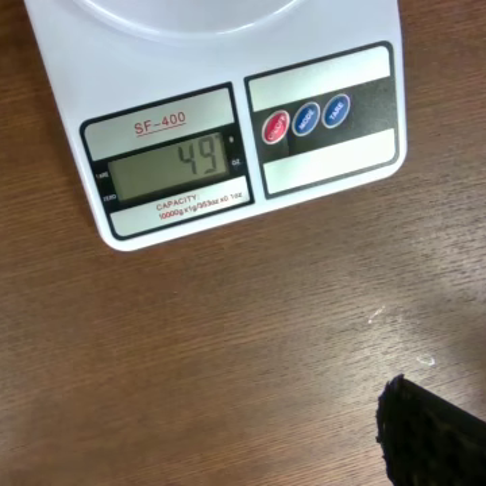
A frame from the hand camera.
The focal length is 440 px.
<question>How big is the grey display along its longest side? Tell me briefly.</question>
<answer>The overall length of the grey display works out to 0.051 m.</answer>
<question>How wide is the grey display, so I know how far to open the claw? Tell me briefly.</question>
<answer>From the image, the width of the grey display is estimated at 0.017 m.</answer>
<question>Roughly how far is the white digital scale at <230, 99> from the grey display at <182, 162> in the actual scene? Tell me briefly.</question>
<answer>Straight-line distance, the white digital scale at <230, 99> to the grey display at <182, 162>: 0.034 m.</answer>
